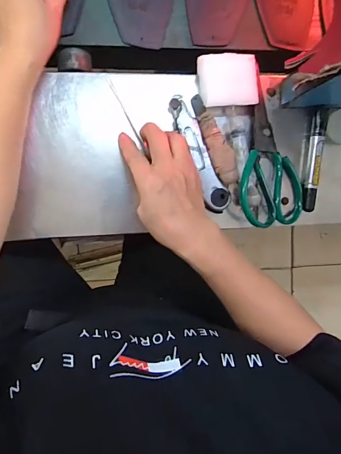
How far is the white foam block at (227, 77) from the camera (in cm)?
43.0
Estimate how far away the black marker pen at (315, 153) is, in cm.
46.6
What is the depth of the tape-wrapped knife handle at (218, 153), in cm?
44.3
